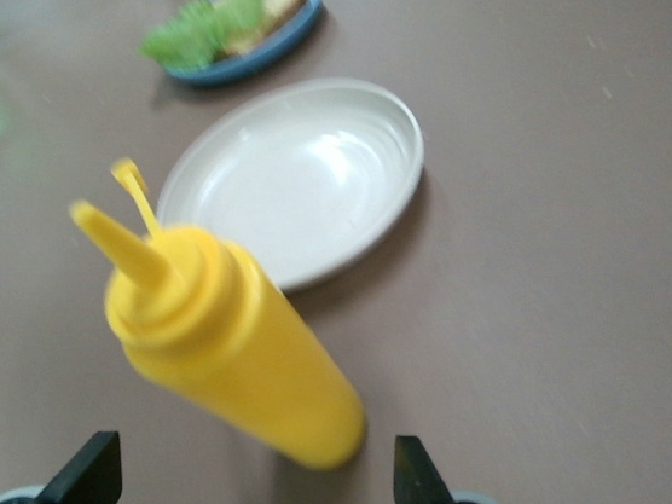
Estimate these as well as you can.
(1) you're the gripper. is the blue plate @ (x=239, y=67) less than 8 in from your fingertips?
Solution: no
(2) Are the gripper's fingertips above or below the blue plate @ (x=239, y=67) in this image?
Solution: below
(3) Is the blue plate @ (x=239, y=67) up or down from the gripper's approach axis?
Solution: up
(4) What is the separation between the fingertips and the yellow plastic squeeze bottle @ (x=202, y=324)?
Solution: 6.7 cm
